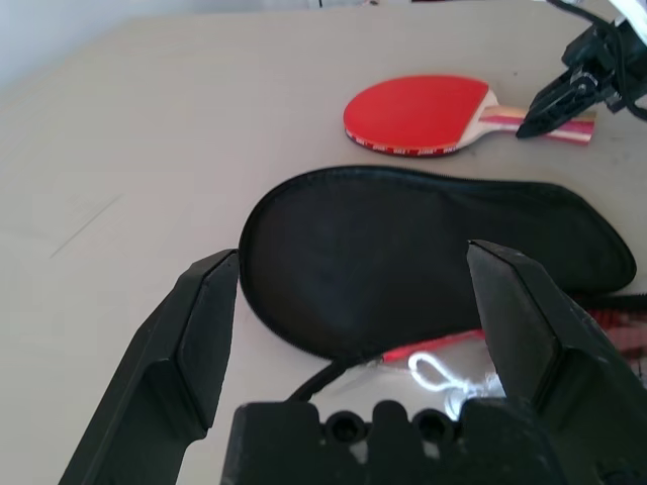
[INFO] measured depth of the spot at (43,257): 38.0 cm
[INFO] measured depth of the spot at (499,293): 9.9 cm
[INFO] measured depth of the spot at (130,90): 64.6 cm
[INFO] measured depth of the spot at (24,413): 26.8 cm
